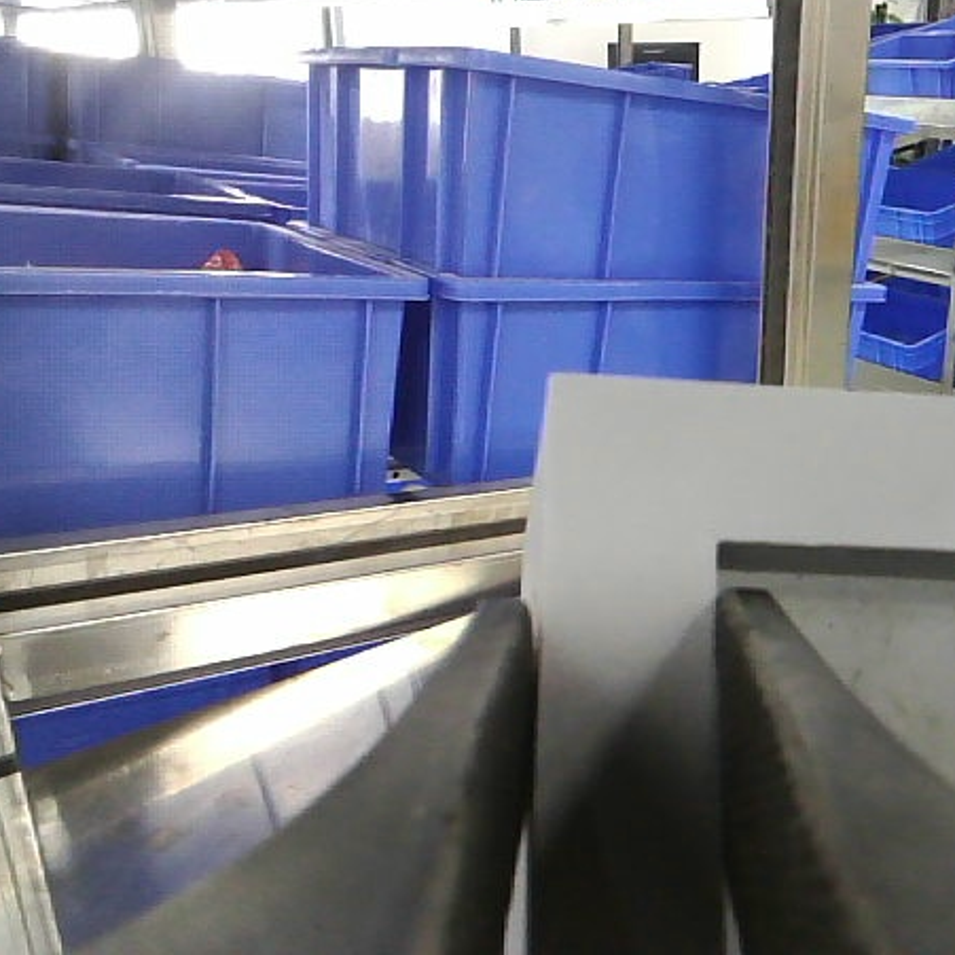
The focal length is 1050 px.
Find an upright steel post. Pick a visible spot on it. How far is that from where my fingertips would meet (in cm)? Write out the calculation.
Where the fingertips would meet: pixel (623, 668), depth ≈ 12.0 cm
Upright steel post: pixel (816, 153), depth ≈ 79.0 cm
Forward = object depth - fingertip depth = 79.0 - 12.0 = 67.0 cm
Right of the fingertips ≈ 14.7 cm
Down from the fingertips ≈ -22.1 cm
Straight-line distance = √(forward² + right² + down²) = √(67.0² + 14.7² + (-22.1)²) = 72.1 cm
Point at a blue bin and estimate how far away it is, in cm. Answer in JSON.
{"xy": [185, 394], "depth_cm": 67.0}
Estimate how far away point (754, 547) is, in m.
0.14
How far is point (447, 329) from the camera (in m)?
0.78
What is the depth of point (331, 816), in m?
0.07
